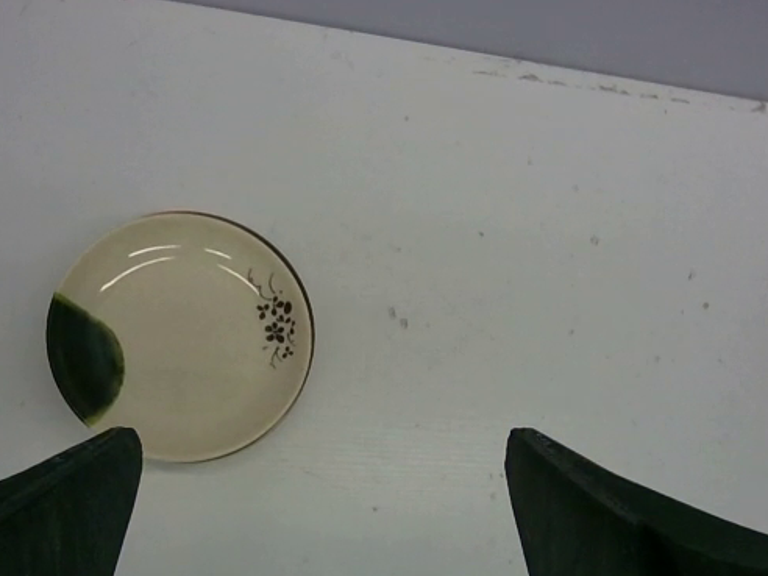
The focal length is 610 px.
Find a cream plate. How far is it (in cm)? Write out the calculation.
Location: (177, 327)
Endpoints: (67, 276), (299, 394)
Apparent size = sqrt((299 - 67)^2 + (394 - 276)^2) = 260 px
Actual size: about 15.1 cm
Depth = focal length * actual size / apparent size = 610 * 15.1 / 260 = 35.4 cm
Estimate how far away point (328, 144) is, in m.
0.452
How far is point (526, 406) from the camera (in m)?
0.438
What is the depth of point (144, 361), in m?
0.365
